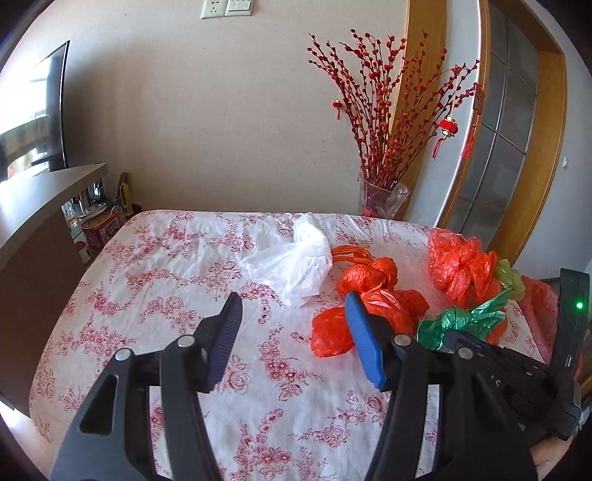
Is the green bag at pixel <463, 318> further back in the scene than the surface at <179, 86>?
1: Yes
2: No
2
Order the surface at <336, 326> and the white bag at pixel <296, 259> by distance to the camera: which is closest?
1: the white bag at pixel <296, 259>
2: the surface at <336, 326>
2
Which is the closer of the two, the surface at <335, 269> or the surface at <306, 123>?
1: the surface at <306, 123>
2: the surface at <335, 269>
2
Where along the depth axis is the surface at <387, 325>, counting from the camera?
1: 5.3 centimeters
2: 8.7 centimeters
3: 2.0 centimeters
4: 3.3 centimeters
2
For the surface at <229, 199> and the surface at <400, 421>, how much farther from the camera is the first?
1: 118.3 centimeters
2: 32.9 centimeters
3: 50.4 centimeters
4: 77.2 centimeters
4
If you stretched a string from the white bag at pixel <296, 259> straight to the green bag at pixel <463, 318>, how long would it be?
1: 39.1 centimeters
2: 18.9 centimeters
3: 9.2 centimeters
2
In three-dimensional space, how far apart are the surface at <179, 86> and the surface at <306, 123>?
1: 45.4 centimeters
2: 87.4 centimeters
1
